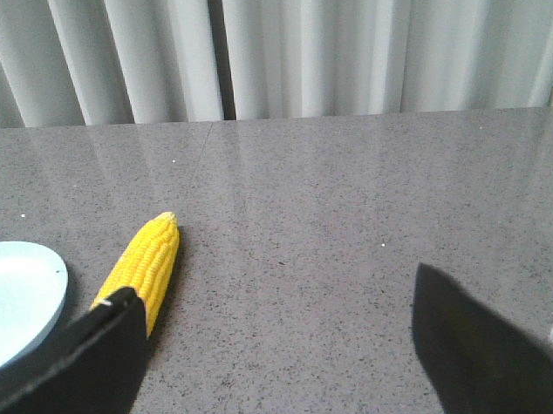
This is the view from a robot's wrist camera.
From the viewpoint of this photo, the surface at <335, 64> is 69.5 centimetres away.
From the viewpoint of this photo, the surface at <221, 363> is 34.0 centimetres away.
From the viewpoint of this photo, the surface at <119, 283> is 35.1 centimetres away.
From the viewpoint of this photo, the surface at <215, 369> is 33.7 centimetres away.
From the viewpoint of this photo, the surface at <121, 189> is 56.4 centimetres away.
From the viewpoint of this photo, the surface at <333, 397> is 31.4 centimetres away.
